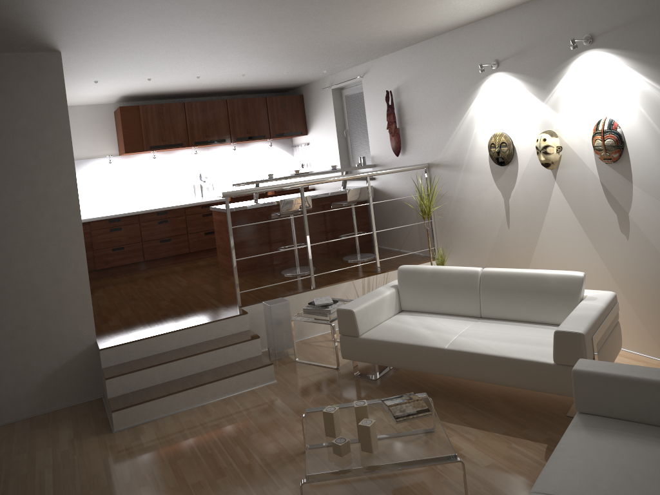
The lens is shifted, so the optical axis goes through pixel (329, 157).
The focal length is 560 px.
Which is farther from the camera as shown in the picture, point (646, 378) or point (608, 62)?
point (608, 62)

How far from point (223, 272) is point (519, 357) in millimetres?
4119

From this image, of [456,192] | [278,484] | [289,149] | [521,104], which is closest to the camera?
[278,484]

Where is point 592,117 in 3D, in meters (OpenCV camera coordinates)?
(2.00, -0.30, 4.29)

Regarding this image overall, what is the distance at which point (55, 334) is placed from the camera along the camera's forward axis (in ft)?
14.5

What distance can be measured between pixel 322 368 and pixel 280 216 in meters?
2.20

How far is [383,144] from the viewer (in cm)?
691

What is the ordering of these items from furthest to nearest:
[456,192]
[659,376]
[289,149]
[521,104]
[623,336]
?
[289,149], [456,192], [521,104], [623,336], [659,376]

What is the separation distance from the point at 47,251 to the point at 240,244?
2372mm

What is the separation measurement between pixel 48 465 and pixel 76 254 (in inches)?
60.3

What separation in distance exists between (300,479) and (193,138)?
18.3 ft

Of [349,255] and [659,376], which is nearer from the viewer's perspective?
[659,376]

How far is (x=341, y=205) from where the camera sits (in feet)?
22.5

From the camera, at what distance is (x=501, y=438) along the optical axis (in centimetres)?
325

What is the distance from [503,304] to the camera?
4086mm

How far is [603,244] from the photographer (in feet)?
14.2

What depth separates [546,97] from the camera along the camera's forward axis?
4.66 m

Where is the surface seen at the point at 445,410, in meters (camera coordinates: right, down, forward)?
(0.75, 1.65, 3.67)

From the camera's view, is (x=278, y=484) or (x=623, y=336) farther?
(x=623, y=336)

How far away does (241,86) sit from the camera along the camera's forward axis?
7896 millimetres

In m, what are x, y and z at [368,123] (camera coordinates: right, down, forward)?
(0.49, -0.43, 7.17)

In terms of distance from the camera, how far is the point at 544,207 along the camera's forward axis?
4.80 metres

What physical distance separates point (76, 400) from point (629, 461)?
3.97 m
